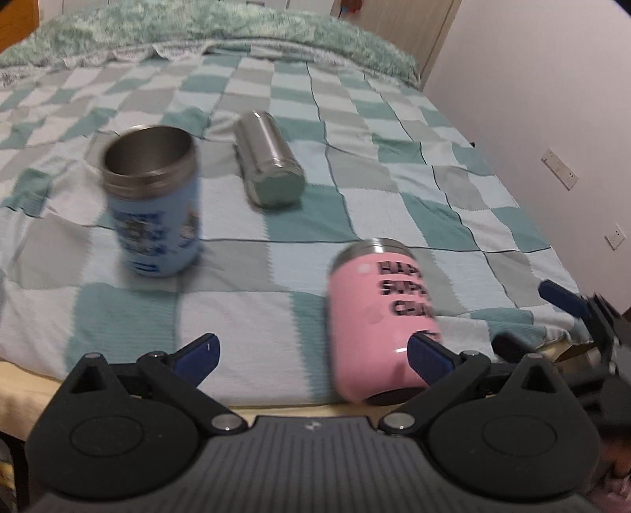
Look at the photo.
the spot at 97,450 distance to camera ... 3.9 cm
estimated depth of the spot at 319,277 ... 28.5 cm
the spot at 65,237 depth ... 22.5 cm
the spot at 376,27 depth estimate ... 162.0 cm
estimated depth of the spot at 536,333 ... 27.7 cm
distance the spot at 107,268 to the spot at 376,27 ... 231.3 cm
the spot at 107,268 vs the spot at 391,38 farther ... the spot at 391,38
